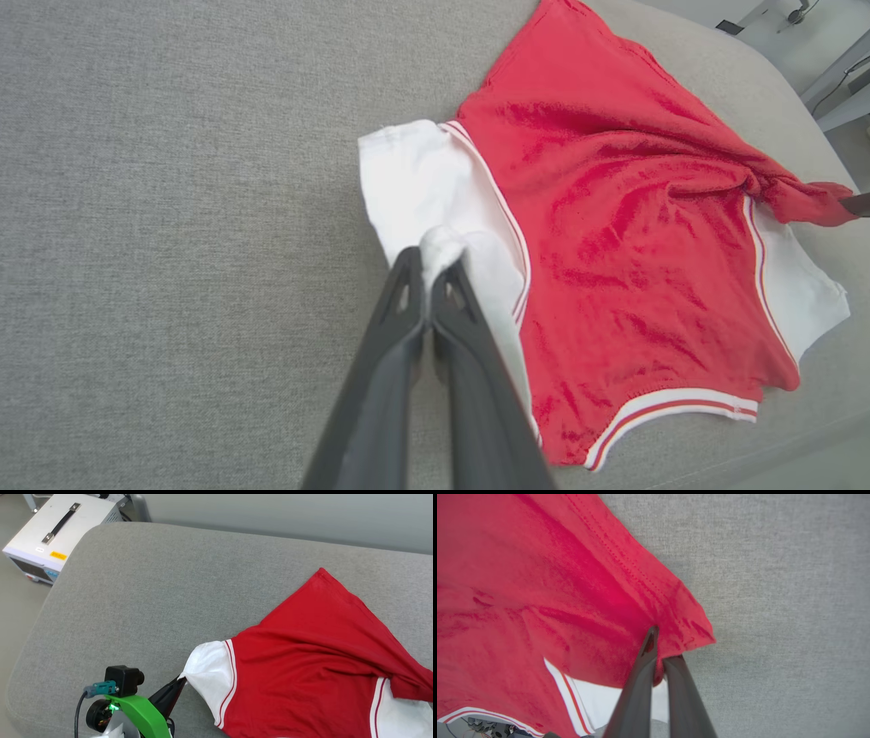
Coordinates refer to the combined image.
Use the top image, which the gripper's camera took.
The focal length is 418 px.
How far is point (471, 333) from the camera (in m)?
0.077
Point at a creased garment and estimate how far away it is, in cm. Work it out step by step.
Pixel: (617, 220)
Endpoints: (490, 70), (761, 401)
Apparent size = sqrt((761 - 490)^2 + (401 - 70)^2) = 428 px
True size ≈ 30.2 cm
Depth = focal length * true size / apparent size = 418 * 30.2 / 428 = 29.5 cm
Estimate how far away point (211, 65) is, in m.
0.230
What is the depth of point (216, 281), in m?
0.191
